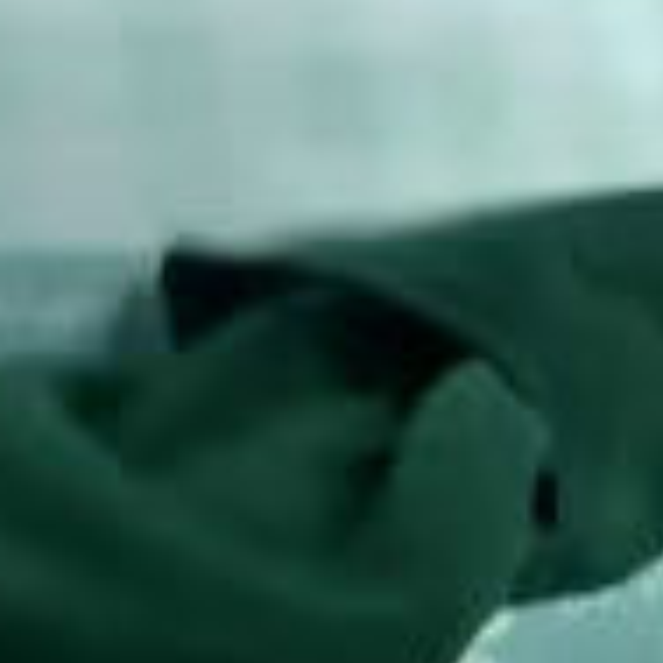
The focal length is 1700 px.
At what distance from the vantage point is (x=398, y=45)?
2.145 ft

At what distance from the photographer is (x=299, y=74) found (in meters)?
0.61

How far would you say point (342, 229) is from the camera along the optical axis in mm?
610

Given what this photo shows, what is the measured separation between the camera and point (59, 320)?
1.698 feet

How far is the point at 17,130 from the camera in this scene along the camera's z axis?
52.4 cm

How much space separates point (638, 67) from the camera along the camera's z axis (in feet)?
2.50

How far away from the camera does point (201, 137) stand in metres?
0.57

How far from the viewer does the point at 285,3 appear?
61.7 cm

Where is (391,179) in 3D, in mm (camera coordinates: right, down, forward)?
(22, -56, 635)

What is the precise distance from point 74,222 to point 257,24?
11.7cm

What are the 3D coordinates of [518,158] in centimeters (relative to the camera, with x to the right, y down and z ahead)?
(7.5, -6.9, 68.9)

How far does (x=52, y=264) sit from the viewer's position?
0.52 m

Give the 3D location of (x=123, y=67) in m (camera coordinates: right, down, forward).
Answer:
(-0.067, -0.085, 0.558)
